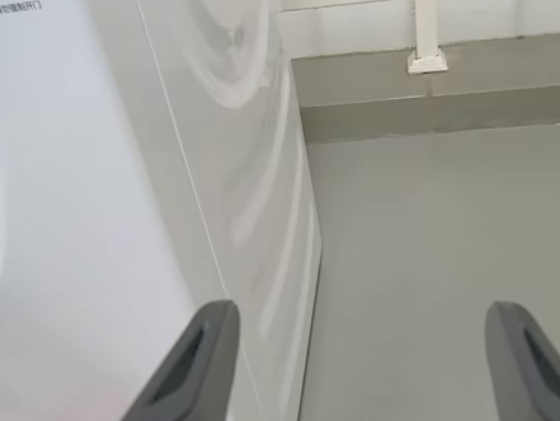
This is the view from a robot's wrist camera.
The estimated depth of point <316, 351> from the camera is 29 in.
Of point <376, 205> and point <438, 393>, the one with the larger depth is point <376, 205>.
Point <320, 97> sits 48 in from the camera.
Along the optical axis, point <184, 248> is offset behind point <93, 48> by 3 in.
The camera is separated from point <362, 38> by 52 in.
